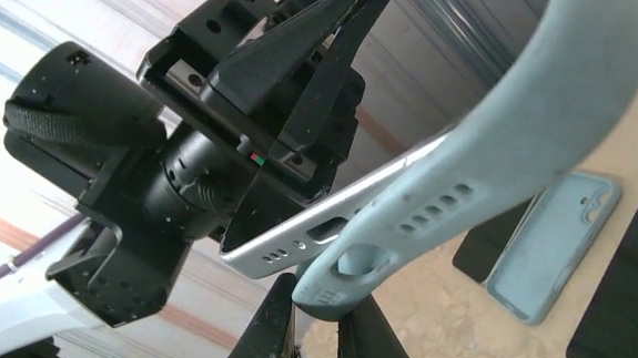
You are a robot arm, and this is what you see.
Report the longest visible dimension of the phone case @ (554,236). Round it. From one end to the other, the phone case @ (554,236) is roughly 6 inches.
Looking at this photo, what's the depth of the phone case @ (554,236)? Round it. The depth of the phone case @ (554,236) is 16 inches.
